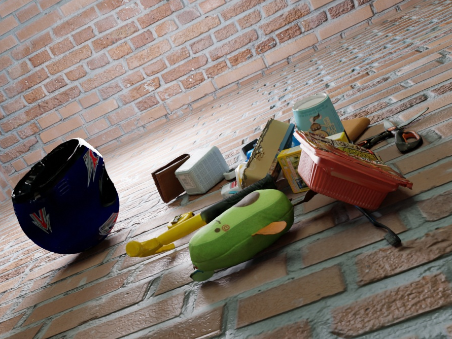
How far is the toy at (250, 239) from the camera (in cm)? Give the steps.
Edges: (192, 279), (312, 191)
Physical size ≈ 24.9 cm
Apparent size = sqrt((312 - 192)^2 + (279 - 191)^2) = 149 px
Focal length ≈ 470 px
Depth = focal length * physical size / apparent size = 470 * 24.9 / 149 = 78.5 cm
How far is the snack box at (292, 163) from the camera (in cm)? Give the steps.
Edges: (280, 166), (348, 141)
Physical size ≈ 13.9 cm
Apparent size = sqrt((348 - 280)^2 + (166 - 141)^2) = 72 px
Depth = focal length * physical size / apparent size = 470 * 13.9 / 72 = 90.7 cm
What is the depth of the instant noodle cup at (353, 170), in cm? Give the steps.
Edges: (300, 153), (411, 188)
Physical size ≈ 18.5 cm
Apparent size = sqrt((411 - 300)^2 + (188 - 153)^2) = 116 px
Depth = focal length * physical size / apparent size = 470 * 18.5 / 116 = 75.0 cm
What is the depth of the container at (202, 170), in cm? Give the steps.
Edges: (182, 186), (222, 154)
Physical size ≈ 13.7 cm
Apparent size = sqrt((222 - 182)^2 + (186 - 154)^2) = 51 px
Depth = focal length * physical size / apparent size = 470 * 13.7 / 51 = 126.3 cm
